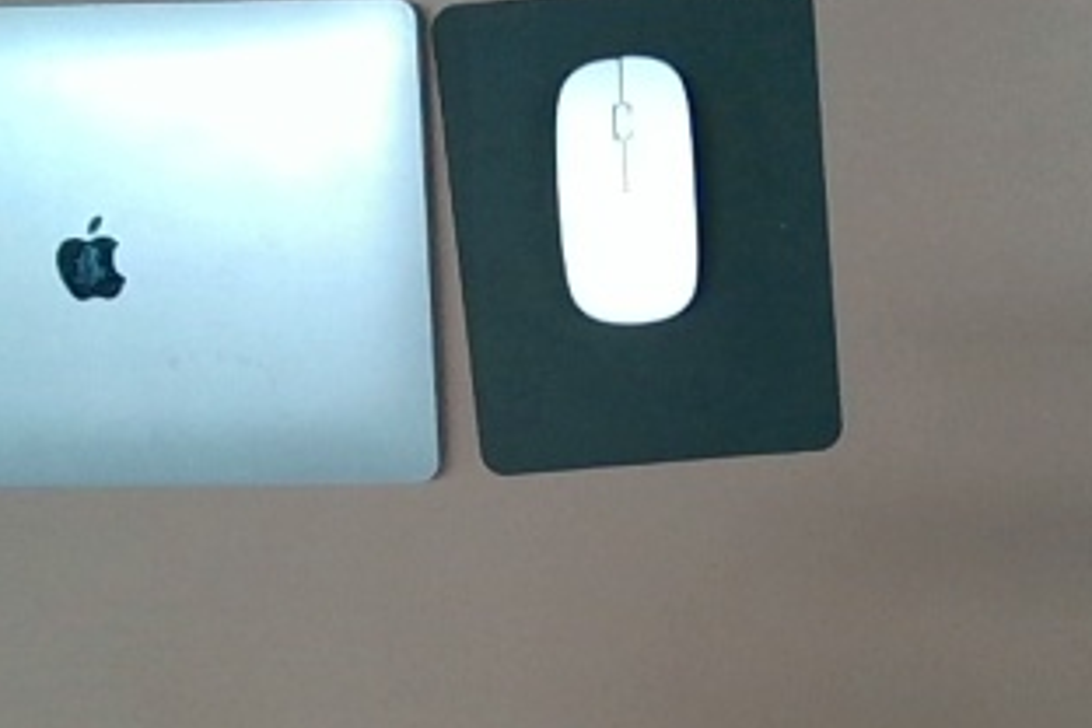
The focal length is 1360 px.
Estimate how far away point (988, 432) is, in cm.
61.3
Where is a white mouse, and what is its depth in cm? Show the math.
Position in the image: (624, 113)
Edges: (619, 57), (633, 323)
Span in pixels = √((633 - 619)² + (323 - 57)²) = 266 px
Actual span ≈ 11.4 cm
Depth = focal length × actual span / span in pixels = 1360 × 11.4 / 266 = 58.3 cm
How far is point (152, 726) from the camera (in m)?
0.646
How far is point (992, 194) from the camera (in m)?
0.593
